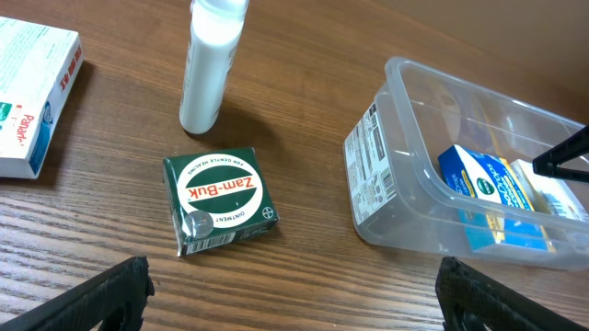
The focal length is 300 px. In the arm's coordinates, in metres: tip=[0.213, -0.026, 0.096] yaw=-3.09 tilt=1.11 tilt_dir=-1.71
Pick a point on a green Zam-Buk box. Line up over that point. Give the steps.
Green Zam-Buk box: at (222, 206)
Where the gripper would land: (227, 321)
Gap right in the image ≈ -0.017 m
Gap up in the image ≈ 0.061 m
Image right, in the arm's axes = (cos(yaw), sin(yaw)) = (cos(-3.09), sin(-3.09)) = (-0.999, -0.052)
Image up, in the arm's axes = (-sin(yaw), cos(yaw)) = (0.052, -0.999)
Move = gap right × image right + gap up × image up = -0.017 × (-0.999, -0.052) + 0.061 × (0.052, -0.999) = (0.020, -0.060) m
Target = tip + move = (0.213, -0.026) + (0.020, -0.060) = (0.233, -0.086) m
Distance to move = √(0.020² + (-0.060)²) = 0.063 m
Lined up before moving (within 0.02 m)? 0.063 ≥ 0.02, so no
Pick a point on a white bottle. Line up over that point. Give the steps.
White bottle: at (217, 14)
Where the gripper would land: (227, 321)
Gap right in the image ≈ -0.045 m
Gap up in the image ≈ 0.148 m
Image right, in the arm's axes = (cos(yaw), sin(yaw)) = (cos(-3.09), sin(-3.09)) = (-0.999, -0.052)
Image up, in the arm's axes = (-sin(yaw), cos(yaw)) = (0.052, -0.999)
Move = gap right × image right + gap up × image up = -0.045 × (-0.999, -0.052) + 0.148 × (0.052, -0.999) = (0.053, -0.146) m
Target = tip + move = (0.213, -0.026) + (0.053, -0.146) = (0.266, -0.172) m
Distance to move = √(0.053² + (-0.146)²) = 0.155 m
Lined up before moving (within 0.02 m)? 0.155 ≥ 0.02, so no
